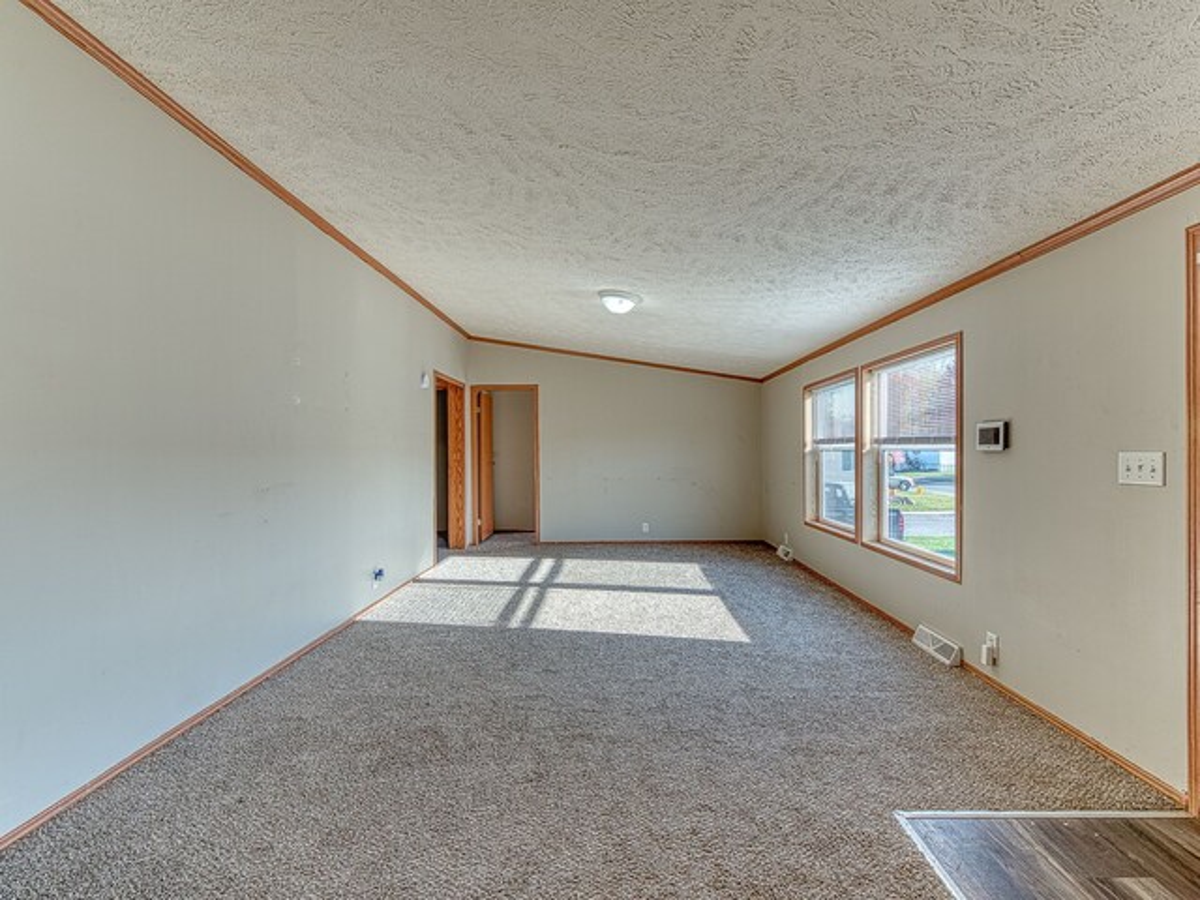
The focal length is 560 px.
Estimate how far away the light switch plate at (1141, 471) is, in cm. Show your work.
Endpoints: (1117, 468), (1166, 468)
Real size ≈ 17.3 cm
Size in pixels = 1166 − 1117 = 49 px
Distance from the camera = focal length × real size ÷ size in pixels = 560 × 17.3 ÷ 49 = 197.7 cm
